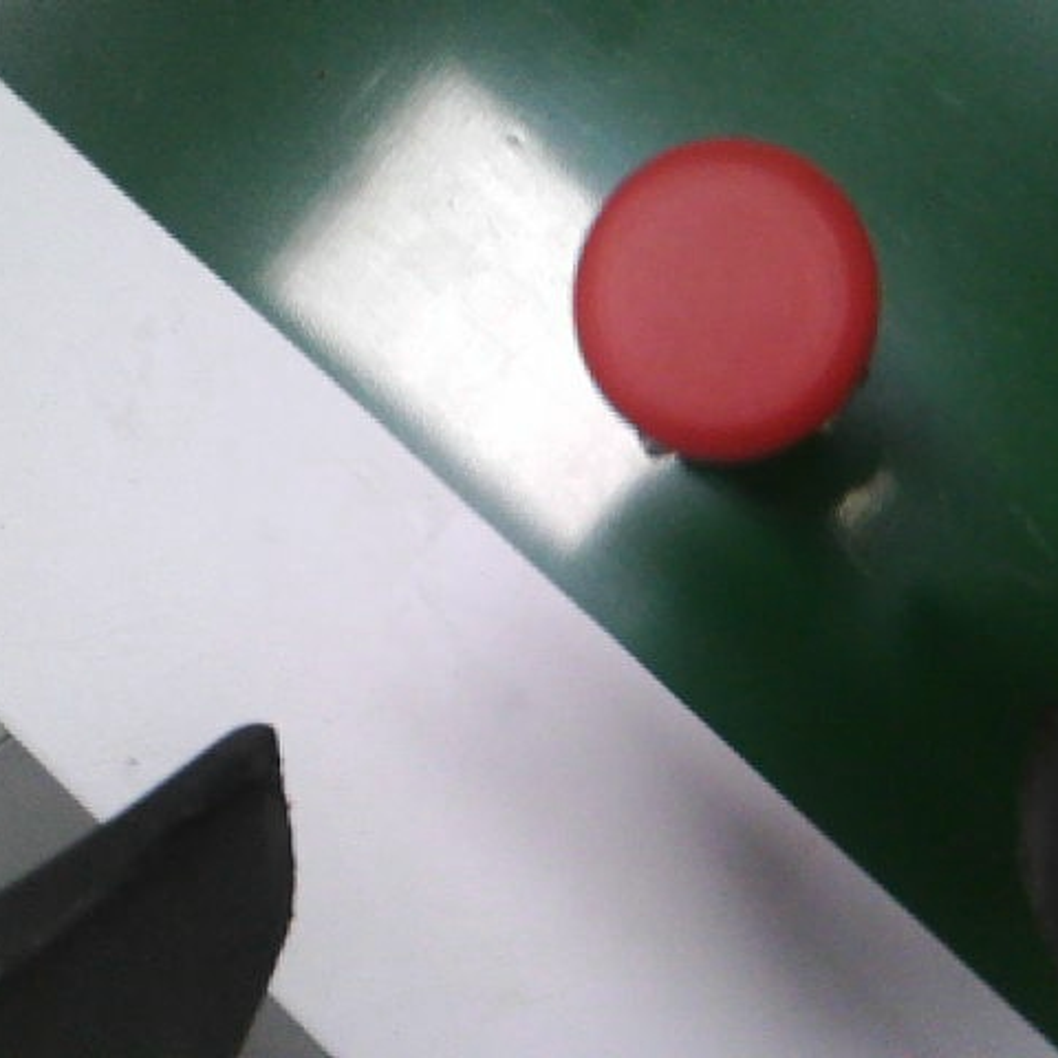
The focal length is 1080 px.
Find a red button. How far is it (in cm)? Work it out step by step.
Pixel: (728, 265)
Opposite edges: (727, 139), (727, 459)
Span in the image = 459 - 139 = 320 px
Physical span ≈ 3.1 cm
Depth = focal length * physical span / span in the image = 1080 * 3.1 / 320 = 10.5 cm
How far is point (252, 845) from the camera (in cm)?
10.3
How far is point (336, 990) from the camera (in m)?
0.292
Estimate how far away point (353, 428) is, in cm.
28.8
